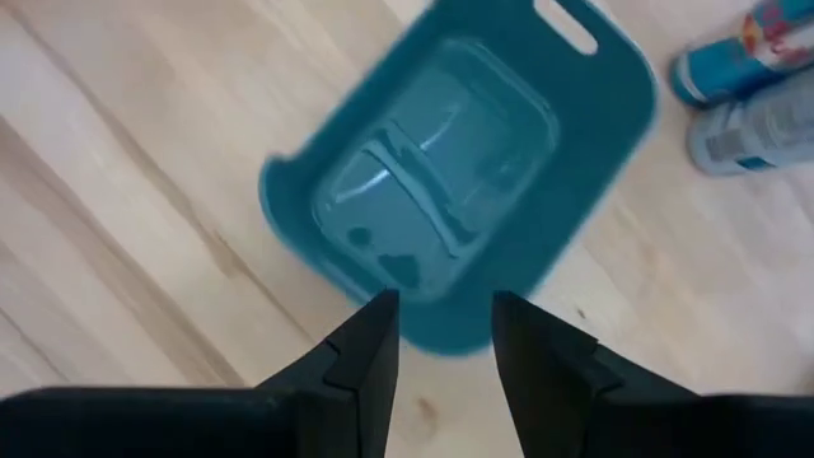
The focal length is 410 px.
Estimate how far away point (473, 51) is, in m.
0.29
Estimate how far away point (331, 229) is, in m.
0.27
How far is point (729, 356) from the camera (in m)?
0.32
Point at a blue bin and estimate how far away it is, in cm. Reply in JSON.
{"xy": [510, 115], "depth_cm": 29.6}
